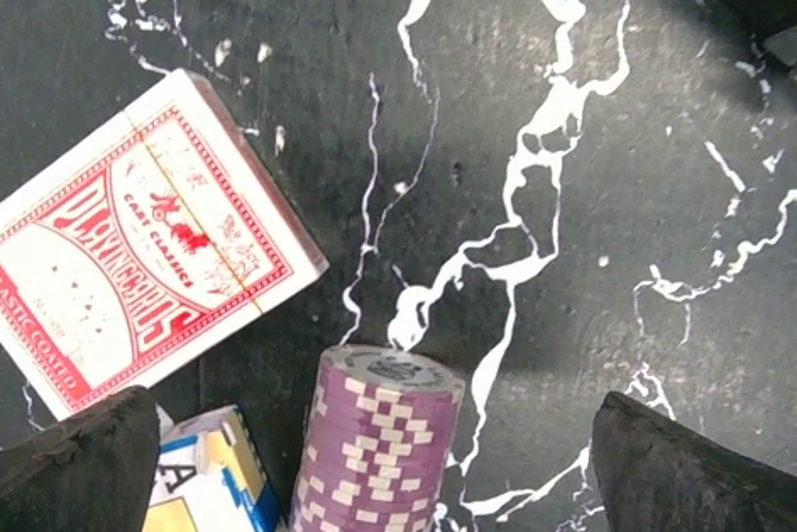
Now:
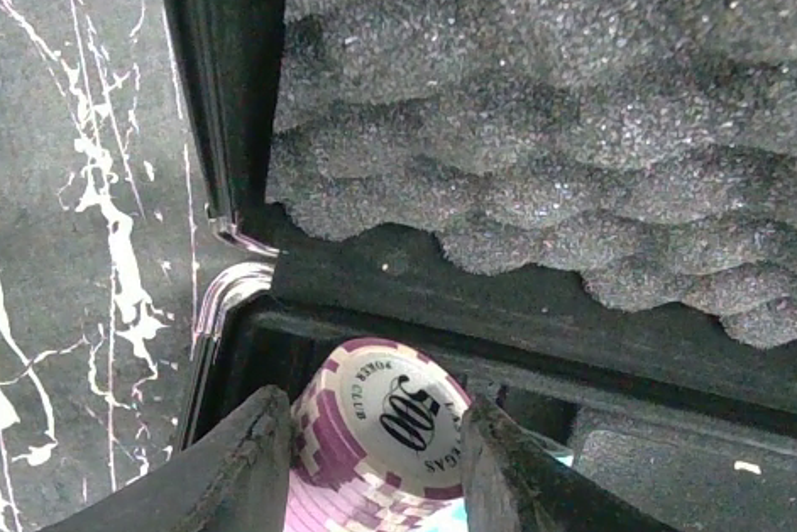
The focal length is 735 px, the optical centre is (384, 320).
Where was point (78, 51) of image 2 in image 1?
out of view
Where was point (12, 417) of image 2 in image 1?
out of view
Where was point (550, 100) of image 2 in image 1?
out of view
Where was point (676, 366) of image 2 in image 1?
out of view
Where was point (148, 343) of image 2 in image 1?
out of view
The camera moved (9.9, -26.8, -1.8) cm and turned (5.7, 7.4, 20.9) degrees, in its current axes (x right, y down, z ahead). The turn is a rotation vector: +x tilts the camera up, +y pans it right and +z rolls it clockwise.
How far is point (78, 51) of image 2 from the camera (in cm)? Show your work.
Match in image 1: out of view, so can't triangulate
Depth ≈ 18.9 cm
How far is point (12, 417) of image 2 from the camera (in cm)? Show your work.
Match in image 1: out of view, so can't triangulate
Depth ≈ 19.9 cm
